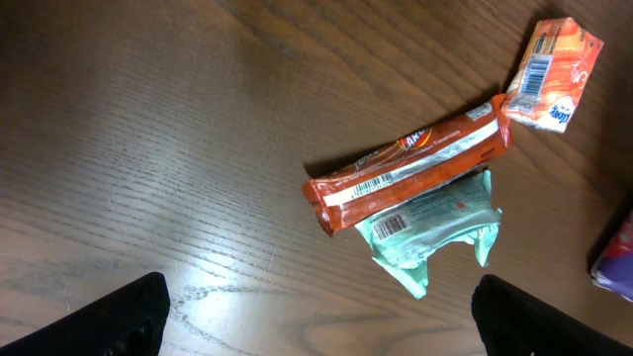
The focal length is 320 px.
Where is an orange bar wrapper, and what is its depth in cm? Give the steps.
Position in the image: (546, 88)
Edge pixels: (522, 59), (583, 87)
Size in pixels = sqrt((583 - 522)^2 + (87 - 59)^2) = 67 px
Real size: about 4.8 cm
Depth = focal length * real size / size in pixels = 320 * 4.8 / 67 = 22.9 cm
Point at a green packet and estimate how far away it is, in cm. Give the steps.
Position in the image: (449, 216)
Edge pixels: (379, 264), (493, 208)
Size in pixels = sqrt((493 - 379)^2 + (264 - 208)^2) = 127 px
Real size: about 9.9 cm
Depth = focal length * real size / size in pixels = 320 * 9.9 / 127 = 24.9 cm
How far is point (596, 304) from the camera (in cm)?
38.2
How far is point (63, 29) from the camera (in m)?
0.188
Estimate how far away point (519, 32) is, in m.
0.249
